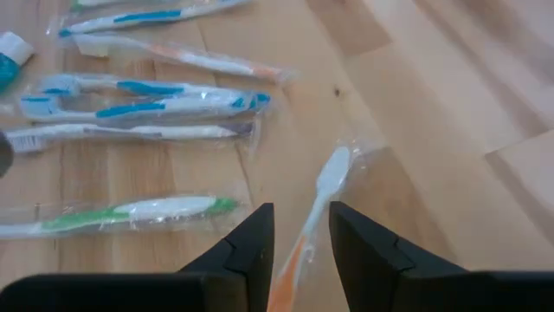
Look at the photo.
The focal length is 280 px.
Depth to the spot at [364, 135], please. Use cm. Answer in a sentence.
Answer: Along the camera's viewing axis, the spot at [364, 135] is 17.5 cm out.
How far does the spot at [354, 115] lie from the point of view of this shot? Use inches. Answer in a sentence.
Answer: The spot at [354, 115] lies at roughly 7.2 in from the camera.
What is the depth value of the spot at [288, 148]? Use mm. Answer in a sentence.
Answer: Along the camera's viewing axis, the spot at [288, 148] is 178 mm out.
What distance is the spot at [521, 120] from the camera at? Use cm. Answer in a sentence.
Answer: From where the picture was taken, the spot at [521, 120] is about 16.6 cm away.
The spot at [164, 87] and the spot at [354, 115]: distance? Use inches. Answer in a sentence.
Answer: The straight-line distance between the spot at [164, 87] and the spot at [354, 115] is 5.2 in.
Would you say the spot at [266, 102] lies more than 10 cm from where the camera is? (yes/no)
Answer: Yes.
